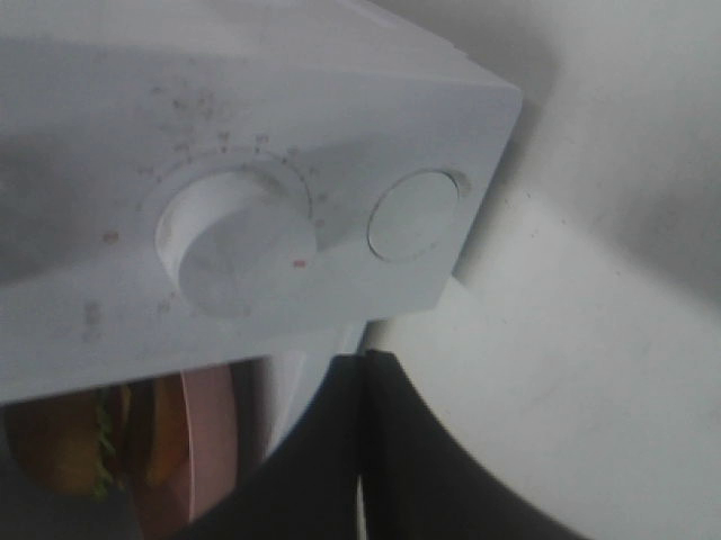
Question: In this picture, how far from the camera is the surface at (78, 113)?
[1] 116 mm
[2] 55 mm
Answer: [1] 116 mm

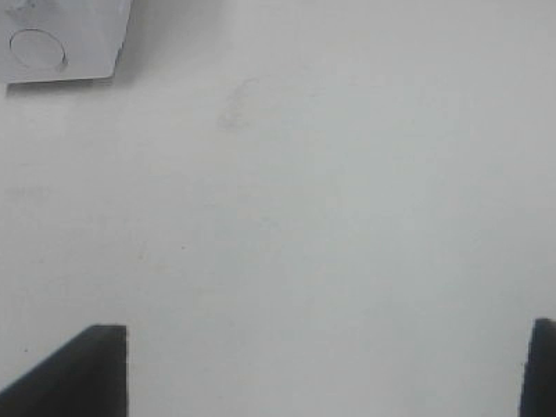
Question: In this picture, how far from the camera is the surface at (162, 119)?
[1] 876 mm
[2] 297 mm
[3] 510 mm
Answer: [3] 510 mm

